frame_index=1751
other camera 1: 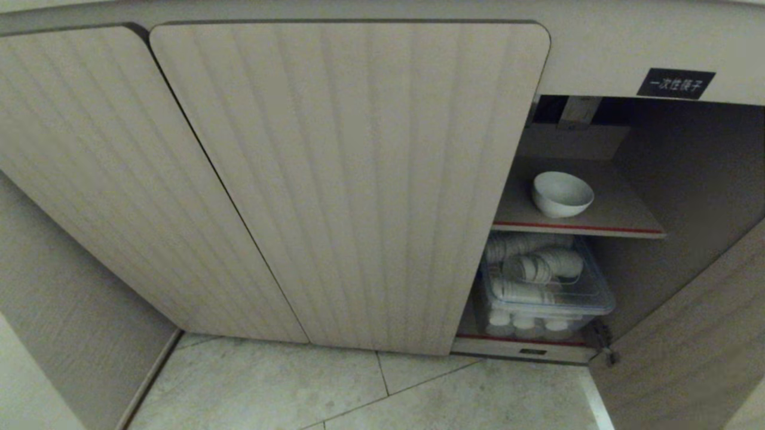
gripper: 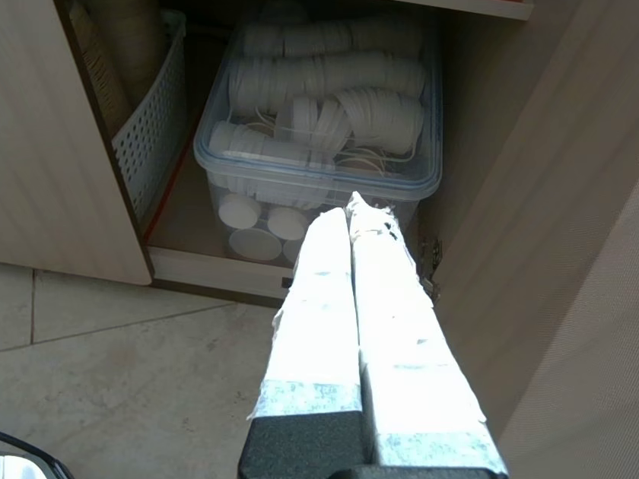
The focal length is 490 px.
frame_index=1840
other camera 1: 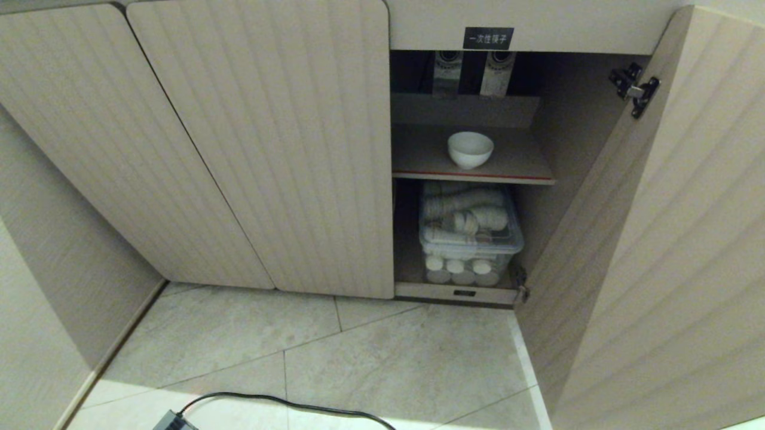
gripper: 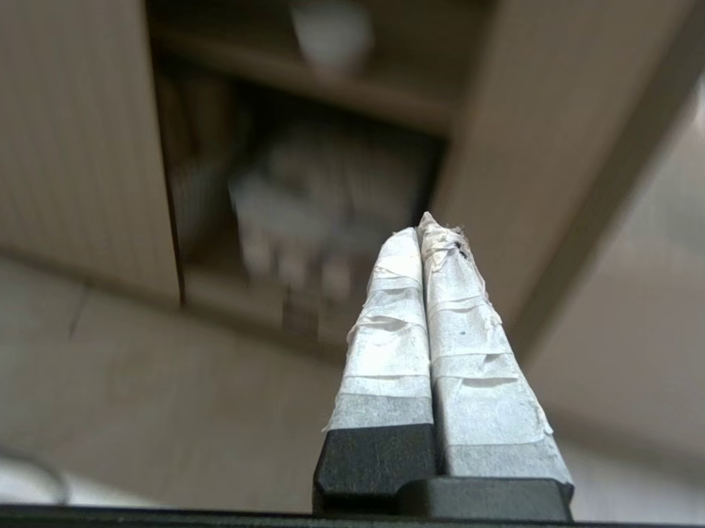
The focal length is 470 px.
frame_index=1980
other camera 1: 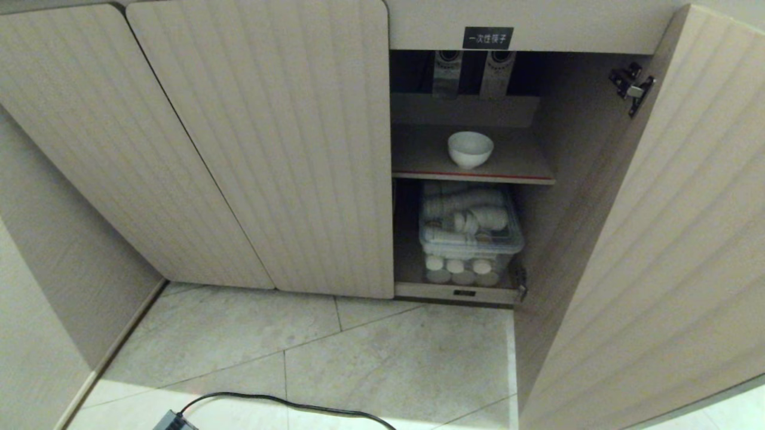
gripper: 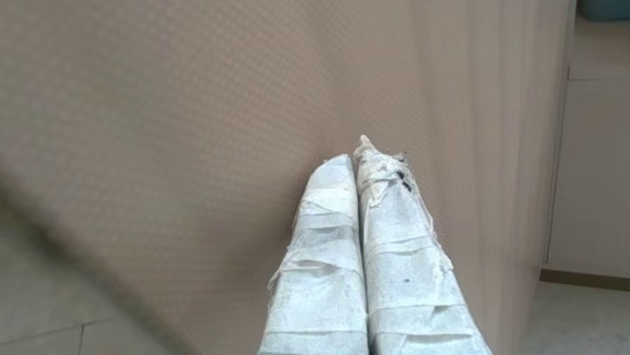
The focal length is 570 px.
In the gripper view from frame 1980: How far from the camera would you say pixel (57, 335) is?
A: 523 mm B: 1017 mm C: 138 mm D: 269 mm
B
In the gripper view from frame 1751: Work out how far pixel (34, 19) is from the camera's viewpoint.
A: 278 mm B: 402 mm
B
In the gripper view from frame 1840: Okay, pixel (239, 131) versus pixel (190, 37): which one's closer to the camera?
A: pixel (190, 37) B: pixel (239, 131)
A
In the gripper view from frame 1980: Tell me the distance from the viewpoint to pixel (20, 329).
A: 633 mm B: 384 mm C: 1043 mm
C
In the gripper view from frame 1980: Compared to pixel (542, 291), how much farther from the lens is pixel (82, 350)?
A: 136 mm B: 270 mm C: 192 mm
A
